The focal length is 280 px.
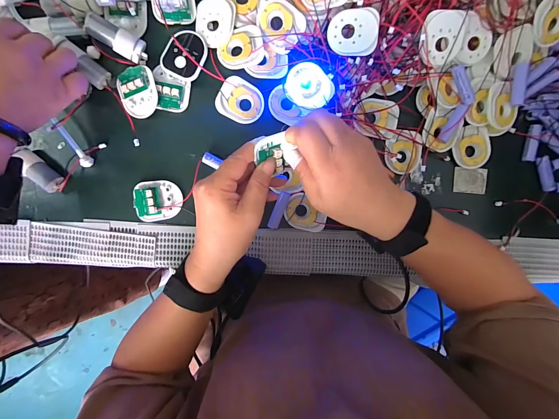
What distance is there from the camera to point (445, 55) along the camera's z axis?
0.336m

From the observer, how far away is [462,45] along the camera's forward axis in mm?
335

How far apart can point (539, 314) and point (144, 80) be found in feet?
1.554

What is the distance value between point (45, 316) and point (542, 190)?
0.786 meters

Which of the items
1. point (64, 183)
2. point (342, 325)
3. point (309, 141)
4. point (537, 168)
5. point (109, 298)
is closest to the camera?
point (309, 141)

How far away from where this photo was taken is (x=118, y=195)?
0.354 m

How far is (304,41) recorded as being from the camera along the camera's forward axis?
1.136 ft

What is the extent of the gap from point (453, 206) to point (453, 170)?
49 mm

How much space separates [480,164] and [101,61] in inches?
19.82

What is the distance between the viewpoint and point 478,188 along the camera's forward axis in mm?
386

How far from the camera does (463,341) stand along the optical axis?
277mm

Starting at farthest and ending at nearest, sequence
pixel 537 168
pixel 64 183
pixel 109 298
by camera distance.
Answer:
1. pixel 109 298
2. pixel 537 168
3. pixel 64 183

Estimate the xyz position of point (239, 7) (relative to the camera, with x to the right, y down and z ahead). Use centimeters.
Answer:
(-4.9, -24.8, 34.5)

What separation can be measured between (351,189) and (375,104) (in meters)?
0.185

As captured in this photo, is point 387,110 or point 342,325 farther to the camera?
point 387,110

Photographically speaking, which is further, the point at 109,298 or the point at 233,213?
the point at 109,298

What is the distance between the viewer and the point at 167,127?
0.352 m

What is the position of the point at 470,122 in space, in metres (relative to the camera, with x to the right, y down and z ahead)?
(0.249, -0.113, 0.367)

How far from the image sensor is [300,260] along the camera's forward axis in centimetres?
37.6

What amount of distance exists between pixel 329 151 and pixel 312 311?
0.205 m

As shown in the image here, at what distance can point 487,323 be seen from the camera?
0.265m

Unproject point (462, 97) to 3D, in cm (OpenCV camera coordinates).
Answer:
(22.6, -13.9, 34.9)
